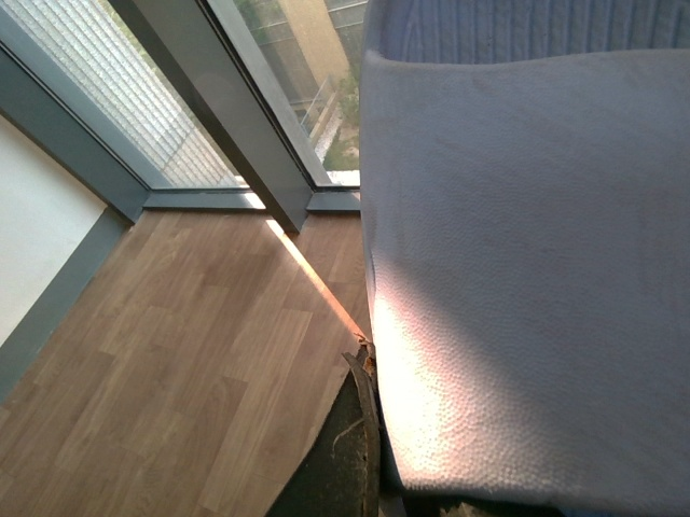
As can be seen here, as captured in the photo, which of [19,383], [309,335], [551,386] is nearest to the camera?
[551,386]

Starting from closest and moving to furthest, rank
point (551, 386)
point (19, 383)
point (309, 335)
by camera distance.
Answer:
point (551, 386) → point (309, 335) → point (19, 383)

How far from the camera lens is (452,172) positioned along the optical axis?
72 millimetres

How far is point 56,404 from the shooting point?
4.012 ft

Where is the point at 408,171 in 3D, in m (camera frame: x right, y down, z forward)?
(0.011, -0.016, 0.075)

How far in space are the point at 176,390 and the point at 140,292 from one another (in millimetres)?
455

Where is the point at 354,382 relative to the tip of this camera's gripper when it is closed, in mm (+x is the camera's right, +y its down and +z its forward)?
(-7, 0, -23)

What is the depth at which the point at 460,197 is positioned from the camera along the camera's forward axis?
2.77 inches

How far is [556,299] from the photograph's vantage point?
0.210 ft

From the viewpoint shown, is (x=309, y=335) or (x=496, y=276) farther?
(x=309, y=335)

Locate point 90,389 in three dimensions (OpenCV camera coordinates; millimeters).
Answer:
(-722, 356, 1212)

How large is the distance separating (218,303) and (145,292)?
1.076ft

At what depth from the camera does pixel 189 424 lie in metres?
1.011

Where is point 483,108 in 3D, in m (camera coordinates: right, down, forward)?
(0.025, -0.028, 0.076)

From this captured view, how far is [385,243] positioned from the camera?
2.90 inches

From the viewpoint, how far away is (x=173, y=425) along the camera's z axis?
1026mm

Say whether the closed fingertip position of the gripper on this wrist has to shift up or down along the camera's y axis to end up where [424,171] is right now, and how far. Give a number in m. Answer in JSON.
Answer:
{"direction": "up", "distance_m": 0.037}

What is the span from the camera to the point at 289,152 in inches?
46.28

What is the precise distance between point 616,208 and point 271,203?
1.164m

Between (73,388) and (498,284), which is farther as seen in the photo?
(73,388)

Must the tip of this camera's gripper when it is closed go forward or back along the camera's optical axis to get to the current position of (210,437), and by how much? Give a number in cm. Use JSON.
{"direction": "forward", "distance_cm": 86.5}

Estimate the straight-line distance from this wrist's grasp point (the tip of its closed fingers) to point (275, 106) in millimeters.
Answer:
1063

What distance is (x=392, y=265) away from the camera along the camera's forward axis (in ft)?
0.237

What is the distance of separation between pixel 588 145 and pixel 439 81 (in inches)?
1.14

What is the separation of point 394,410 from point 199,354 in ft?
3.774

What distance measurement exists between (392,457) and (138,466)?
3.727 ft

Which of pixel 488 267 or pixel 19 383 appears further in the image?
pixel 19 383
